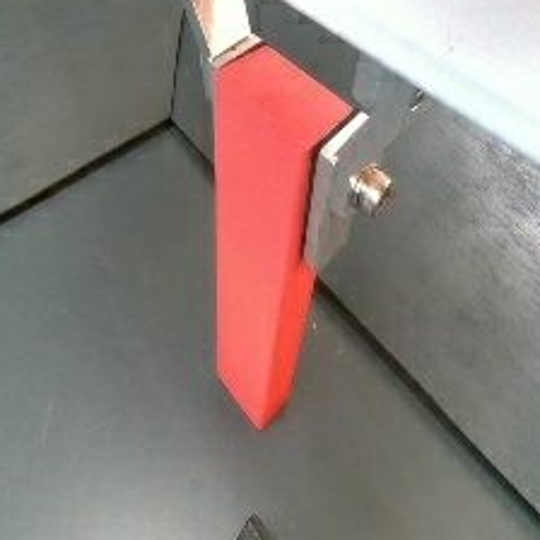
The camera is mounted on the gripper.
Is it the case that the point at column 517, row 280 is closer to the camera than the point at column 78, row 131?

Yes.

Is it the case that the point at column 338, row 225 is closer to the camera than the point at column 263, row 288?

Yes.

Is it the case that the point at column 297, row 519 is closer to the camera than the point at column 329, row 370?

Yes.

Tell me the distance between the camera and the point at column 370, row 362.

The estimated depth of the point at column 370, row 362 from the camera is 25.1 cm.

